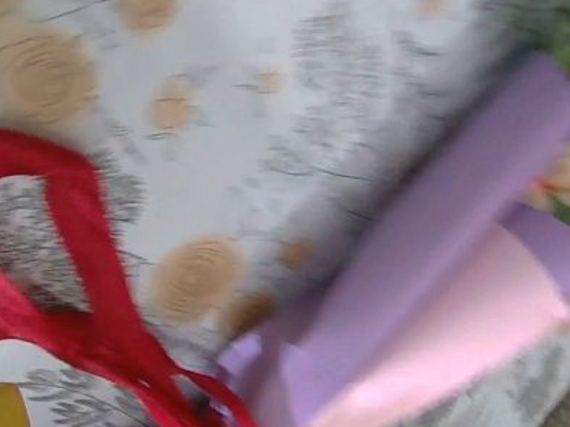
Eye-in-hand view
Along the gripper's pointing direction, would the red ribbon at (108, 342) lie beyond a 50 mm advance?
yes
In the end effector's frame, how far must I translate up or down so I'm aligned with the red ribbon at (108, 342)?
68 mm down
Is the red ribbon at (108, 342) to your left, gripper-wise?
yes
